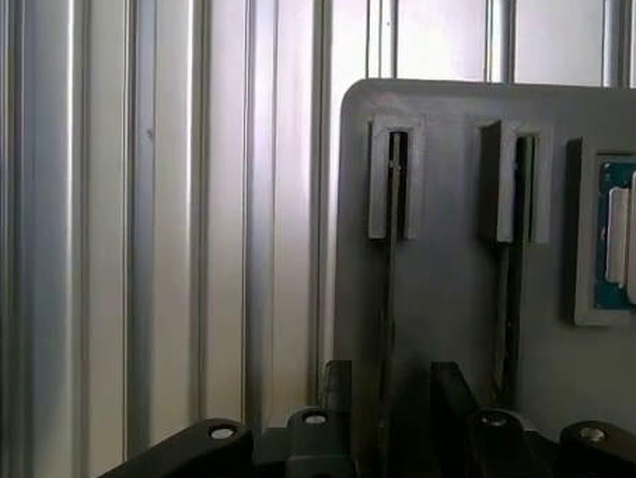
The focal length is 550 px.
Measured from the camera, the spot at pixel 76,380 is 7.6 in away.
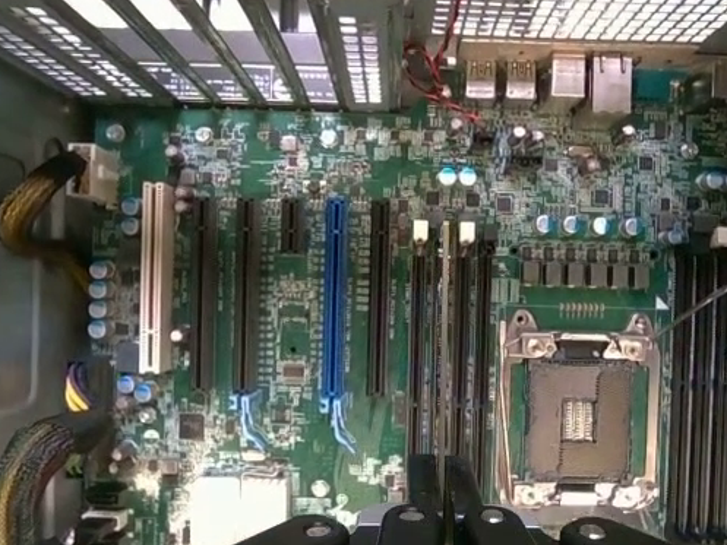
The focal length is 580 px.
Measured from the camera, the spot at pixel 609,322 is 10.5 in away.
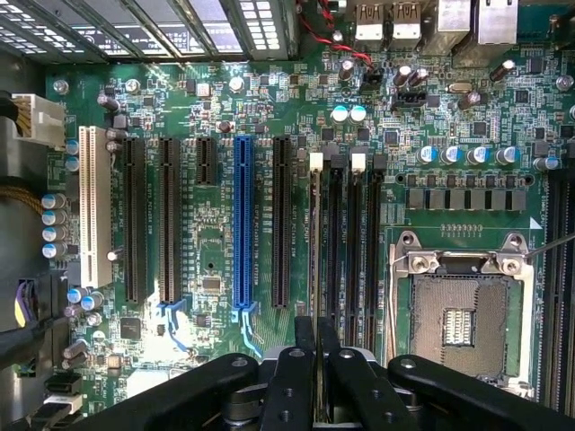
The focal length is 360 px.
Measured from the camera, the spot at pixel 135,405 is 3.1 in away.
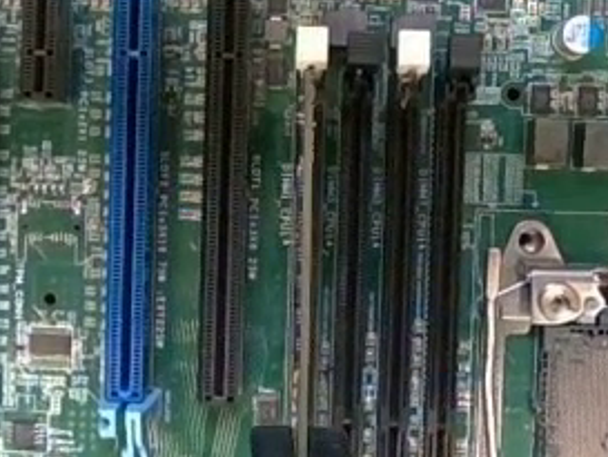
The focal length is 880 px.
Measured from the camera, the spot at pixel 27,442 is 7.8 in away.
